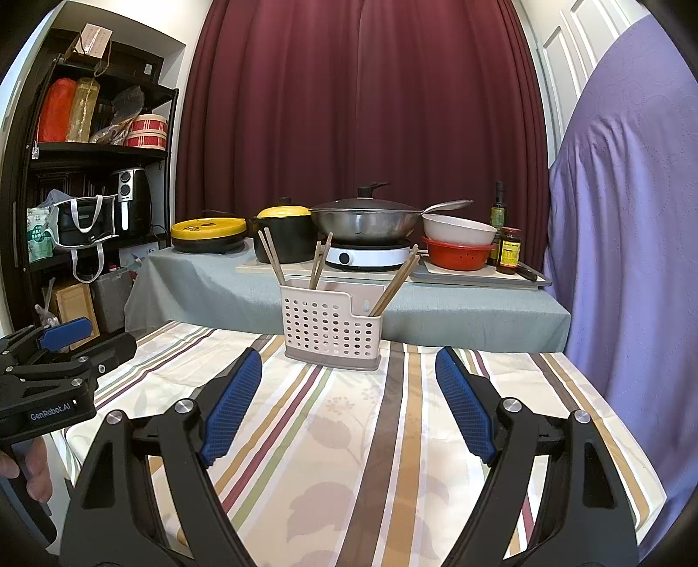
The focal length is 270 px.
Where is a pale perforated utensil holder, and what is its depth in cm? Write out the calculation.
Position in the image: (330, 329)
Edge pixels: (327, 366), (332, 281)
Size in the image = √((332 - 327)² + (366 - 281)²) = 85 px
Actual size ≈ 15.8 cm
Depth = focal length × actual size / size in the image = 270 × 15.8 / 85 = 50.2 cm
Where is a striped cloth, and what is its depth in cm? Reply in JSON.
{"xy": [343, 467], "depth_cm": 25.5}
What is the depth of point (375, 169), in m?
1.019
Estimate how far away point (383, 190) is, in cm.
103.2
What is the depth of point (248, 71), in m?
0.958
